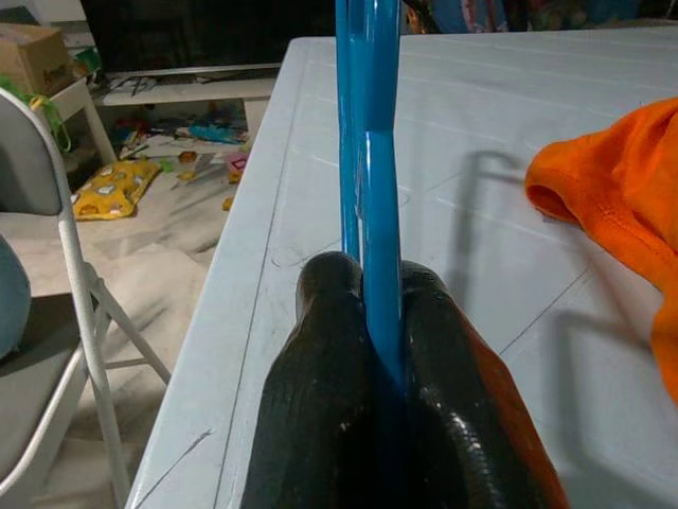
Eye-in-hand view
Q: What's the 3D distance point x=545, y=376 to point x=390, y=104 (centimeters)? Round it.
A: approx. 14cm
Q: Estimate depth: point x=568, y=380. Give it in centimeters. Round it.
A: approx. 16cm
Q: Is point x=512, y=92 in excess of 20cm from the lens? True or false?
A: true
